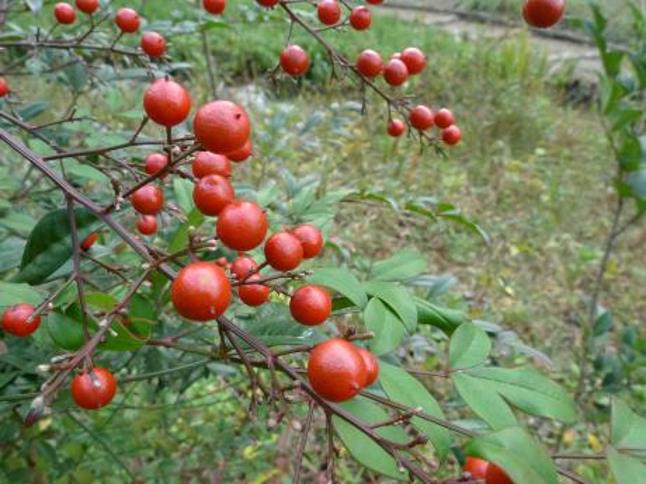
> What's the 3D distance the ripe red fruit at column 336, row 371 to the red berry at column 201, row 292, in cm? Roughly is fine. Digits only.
2
